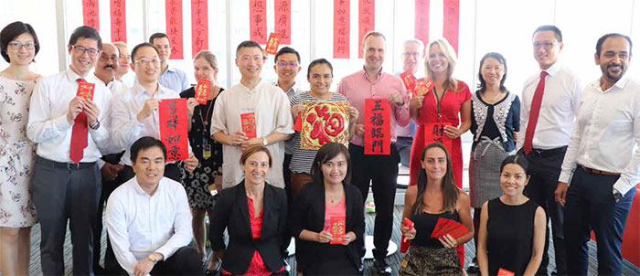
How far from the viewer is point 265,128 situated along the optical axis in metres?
2.85

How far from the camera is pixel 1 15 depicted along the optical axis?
527 centimetres

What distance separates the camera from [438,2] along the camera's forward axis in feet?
15.3

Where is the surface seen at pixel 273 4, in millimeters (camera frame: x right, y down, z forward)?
(-442, -1281, 4598)

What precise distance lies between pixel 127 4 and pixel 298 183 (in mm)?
2943

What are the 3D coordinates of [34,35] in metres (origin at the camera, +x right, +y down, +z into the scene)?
(-1.56, -0.56, 2.62)

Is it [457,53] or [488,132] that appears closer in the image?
[488,132]

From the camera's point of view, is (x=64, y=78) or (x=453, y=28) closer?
(x=64, y=78)

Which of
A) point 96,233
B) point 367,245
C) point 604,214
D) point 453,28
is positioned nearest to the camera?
point 604,214

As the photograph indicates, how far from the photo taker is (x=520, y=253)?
247cm

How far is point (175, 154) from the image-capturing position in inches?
108

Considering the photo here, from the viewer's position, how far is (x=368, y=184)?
3.17 m

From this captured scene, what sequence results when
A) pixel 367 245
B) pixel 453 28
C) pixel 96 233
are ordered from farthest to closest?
pixel 453 28 → pixel 367 245 → pixel 96 233

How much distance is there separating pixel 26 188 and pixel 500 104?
2824 millimetres

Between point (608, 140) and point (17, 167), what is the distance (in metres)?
3.12

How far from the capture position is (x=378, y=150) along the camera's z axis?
9.89 ft

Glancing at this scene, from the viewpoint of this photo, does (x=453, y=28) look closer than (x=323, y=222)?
No

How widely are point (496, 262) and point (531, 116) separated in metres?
0.97

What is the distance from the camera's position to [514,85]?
5.21 m

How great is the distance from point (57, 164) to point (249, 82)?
44.5 inches

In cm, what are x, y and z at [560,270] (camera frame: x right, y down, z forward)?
(154, 84, 307)

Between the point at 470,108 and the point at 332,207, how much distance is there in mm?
1167

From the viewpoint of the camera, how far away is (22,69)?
2.61m
